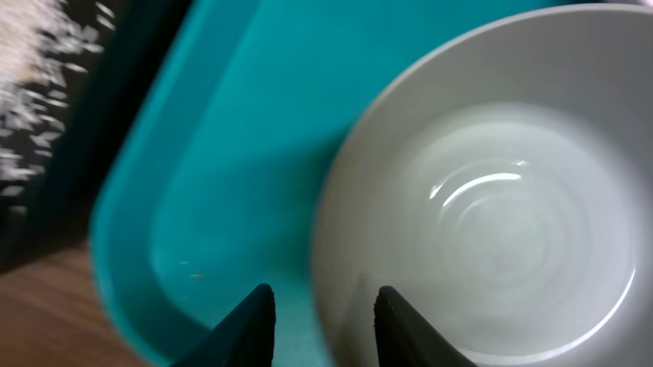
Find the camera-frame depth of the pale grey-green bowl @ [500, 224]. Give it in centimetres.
11.7 cm
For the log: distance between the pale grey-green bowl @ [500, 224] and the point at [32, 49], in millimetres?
213 mm
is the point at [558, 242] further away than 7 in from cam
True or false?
false
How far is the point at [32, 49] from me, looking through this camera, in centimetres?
15.1 cm
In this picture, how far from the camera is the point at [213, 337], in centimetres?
6.4 cm
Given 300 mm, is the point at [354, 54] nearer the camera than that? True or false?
true
